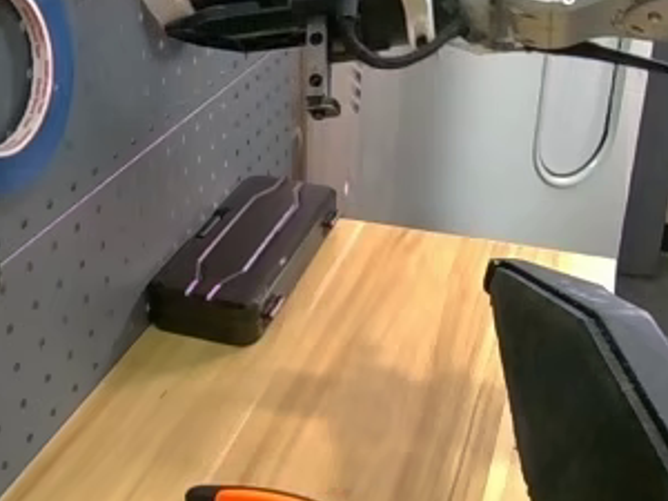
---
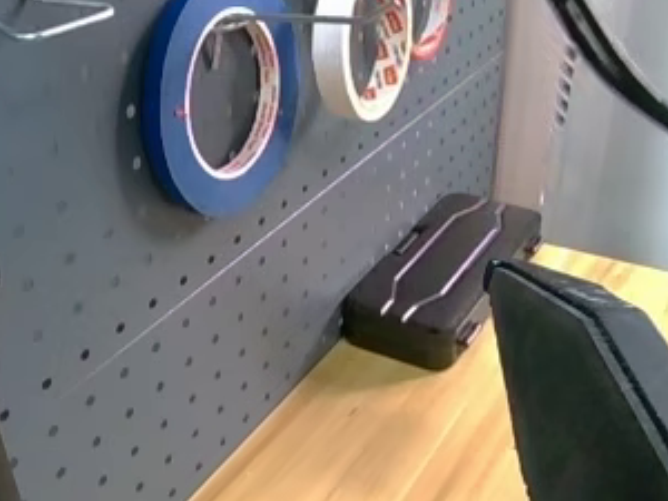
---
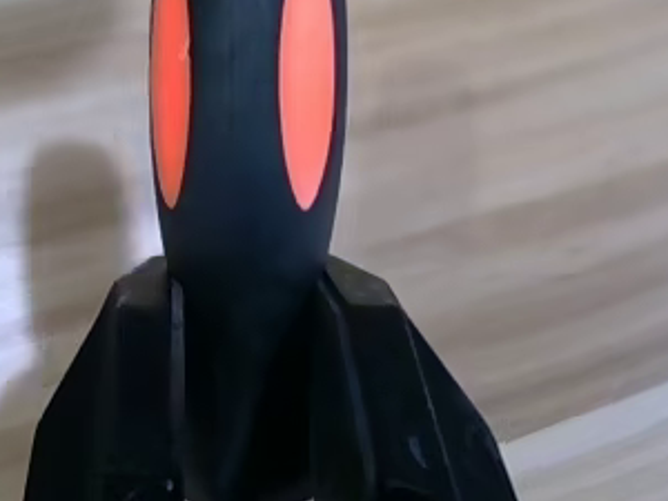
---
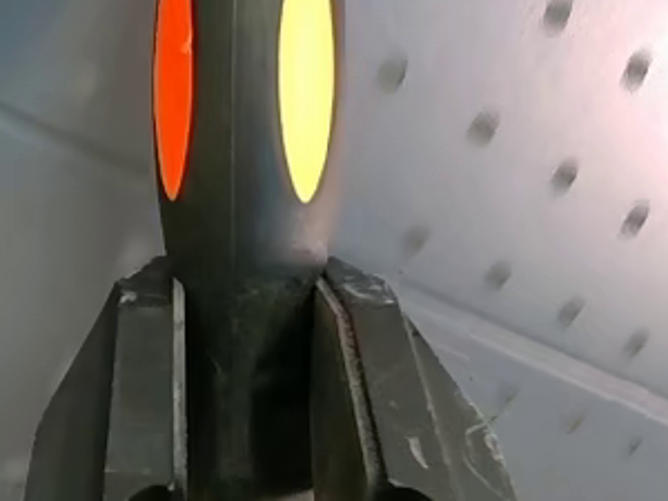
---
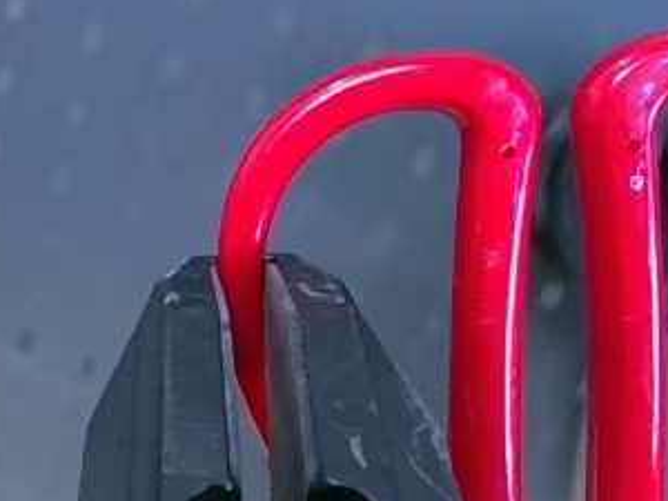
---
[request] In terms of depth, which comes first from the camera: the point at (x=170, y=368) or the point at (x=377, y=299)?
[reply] the point at (x=170, y=368)
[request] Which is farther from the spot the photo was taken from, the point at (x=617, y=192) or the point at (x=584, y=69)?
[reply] the point at (x=584, y=69)
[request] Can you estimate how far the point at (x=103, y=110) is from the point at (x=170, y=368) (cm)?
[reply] approximately 16.7cm
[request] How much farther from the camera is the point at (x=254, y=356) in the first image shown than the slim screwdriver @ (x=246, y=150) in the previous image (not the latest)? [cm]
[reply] 46.4cm
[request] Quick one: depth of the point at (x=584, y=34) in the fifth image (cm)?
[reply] approximately 22.0cm
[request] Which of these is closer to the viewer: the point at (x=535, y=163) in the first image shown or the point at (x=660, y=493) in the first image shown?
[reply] the point at (x=660, y=493) in the first image shown
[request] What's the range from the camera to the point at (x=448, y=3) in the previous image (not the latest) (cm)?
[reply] approximately 16.3cm
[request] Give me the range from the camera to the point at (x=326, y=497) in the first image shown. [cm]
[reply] approximately 46.2cm
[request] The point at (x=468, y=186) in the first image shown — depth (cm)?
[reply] approximately 106.1cm
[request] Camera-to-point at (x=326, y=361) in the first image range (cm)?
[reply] approximately 57.0cm
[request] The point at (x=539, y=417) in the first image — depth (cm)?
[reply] approximately 11.4cm
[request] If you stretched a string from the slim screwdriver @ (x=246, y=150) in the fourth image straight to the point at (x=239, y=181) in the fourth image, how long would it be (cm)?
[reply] approximately 0.4cm
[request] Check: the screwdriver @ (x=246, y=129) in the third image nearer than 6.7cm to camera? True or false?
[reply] false
